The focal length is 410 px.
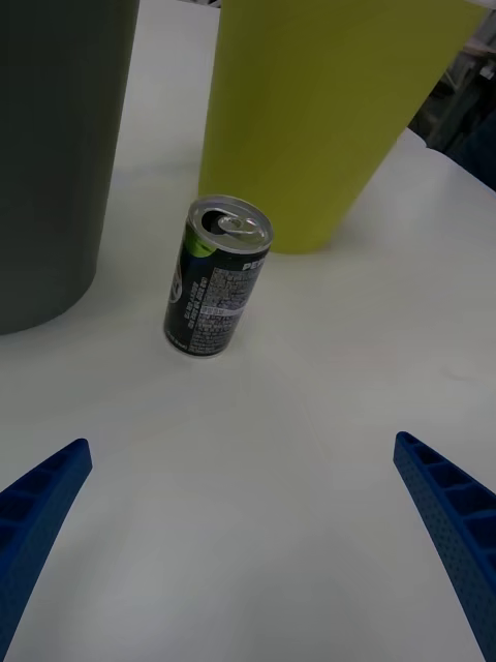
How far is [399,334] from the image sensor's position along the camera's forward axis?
1.261ft

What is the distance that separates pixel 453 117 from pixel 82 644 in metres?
2.873

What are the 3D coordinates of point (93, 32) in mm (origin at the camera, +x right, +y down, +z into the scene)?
(-63, -124, 166)

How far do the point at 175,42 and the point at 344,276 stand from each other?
0.587 meters

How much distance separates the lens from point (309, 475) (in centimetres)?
26.7

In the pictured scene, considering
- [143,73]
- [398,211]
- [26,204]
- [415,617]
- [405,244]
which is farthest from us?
[143,73]

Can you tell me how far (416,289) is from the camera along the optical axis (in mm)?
442

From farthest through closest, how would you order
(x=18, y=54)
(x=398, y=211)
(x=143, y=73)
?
1. (x=143, y=73)
2. (x=398, y=211)
3. (x=18, y=54)

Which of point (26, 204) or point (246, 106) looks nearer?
point (26, 204)

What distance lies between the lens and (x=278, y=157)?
334 mm

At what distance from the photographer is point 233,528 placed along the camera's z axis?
23.2cm

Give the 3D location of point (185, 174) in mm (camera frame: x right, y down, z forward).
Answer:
(-68, -178, 453)

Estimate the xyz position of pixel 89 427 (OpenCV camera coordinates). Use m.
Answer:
(-0.095, 0.057, 0.245)

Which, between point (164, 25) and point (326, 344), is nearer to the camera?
point (326, 344)

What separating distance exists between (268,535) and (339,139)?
287 millimetres

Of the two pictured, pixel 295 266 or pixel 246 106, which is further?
pixel 295 266

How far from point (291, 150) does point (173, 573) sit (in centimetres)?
30.5

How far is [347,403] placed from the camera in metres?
0.314

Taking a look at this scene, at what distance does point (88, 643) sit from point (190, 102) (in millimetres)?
616

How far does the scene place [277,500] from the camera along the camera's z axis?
9.84 inches

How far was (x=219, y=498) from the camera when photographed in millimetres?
241

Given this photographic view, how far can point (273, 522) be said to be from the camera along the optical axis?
241mm

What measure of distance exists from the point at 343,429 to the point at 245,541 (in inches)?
4.32
